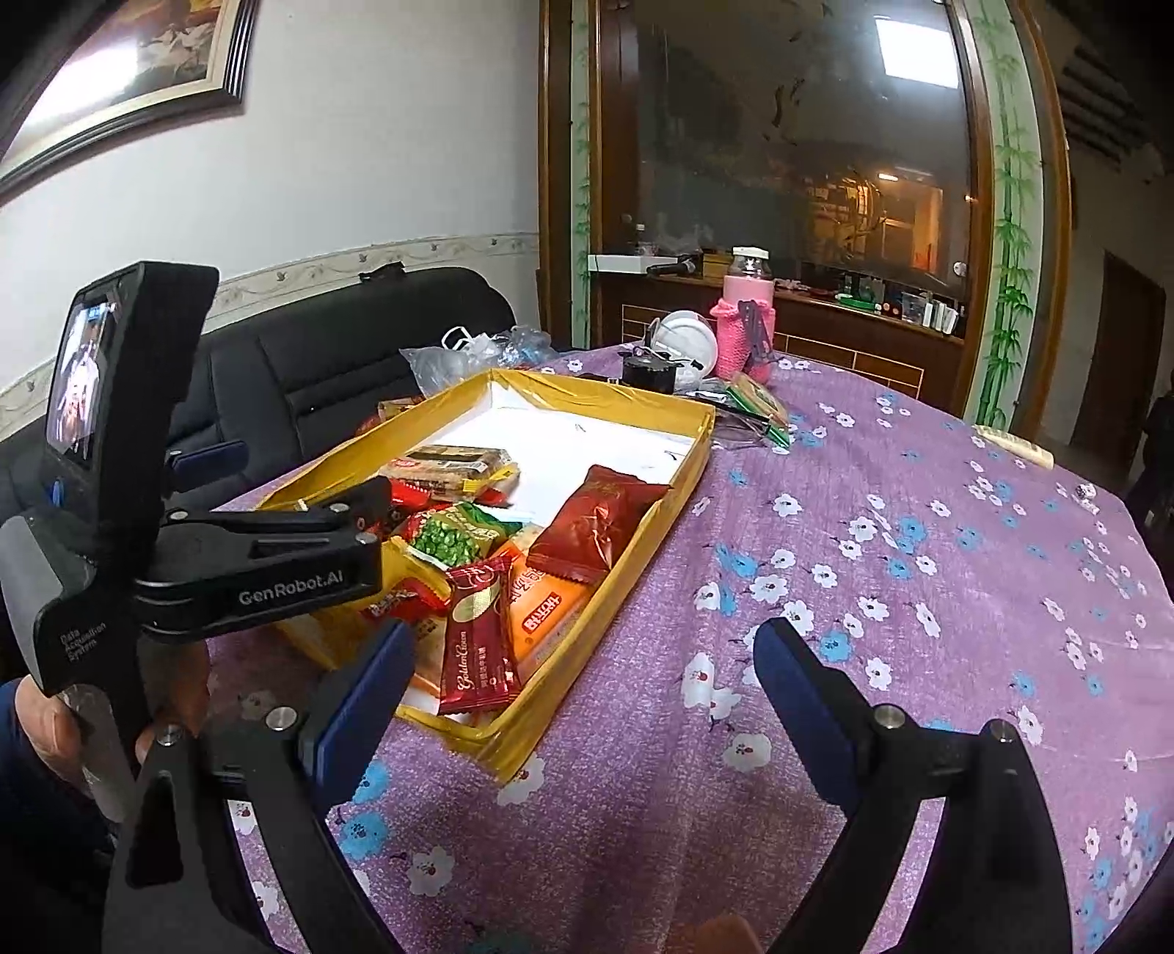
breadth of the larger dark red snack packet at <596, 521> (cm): 3.8
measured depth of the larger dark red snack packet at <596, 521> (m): 0.220
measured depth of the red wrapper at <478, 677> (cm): 16.6
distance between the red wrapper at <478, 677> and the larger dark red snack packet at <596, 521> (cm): 9.4
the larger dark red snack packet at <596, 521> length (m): 0.067
